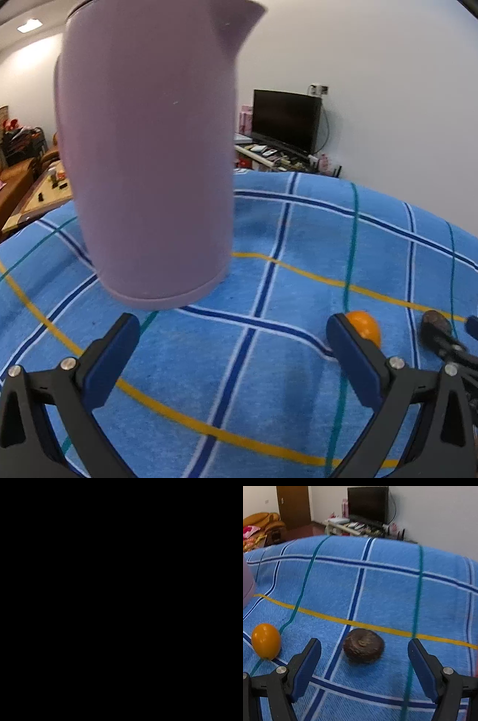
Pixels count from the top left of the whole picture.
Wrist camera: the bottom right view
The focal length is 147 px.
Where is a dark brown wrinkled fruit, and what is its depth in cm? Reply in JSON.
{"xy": [363, 648], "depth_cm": 12.8}
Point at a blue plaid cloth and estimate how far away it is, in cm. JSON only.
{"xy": [386, 585], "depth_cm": 18.6}
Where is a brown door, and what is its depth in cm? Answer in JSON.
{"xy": [293, 494], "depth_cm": 282.9}
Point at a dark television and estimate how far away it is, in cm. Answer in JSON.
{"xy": [368, 503], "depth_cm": 144.8}
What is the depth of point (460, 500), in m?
0.746
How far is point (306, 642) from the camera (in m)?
0.153
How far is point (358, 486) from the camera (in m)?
1.608
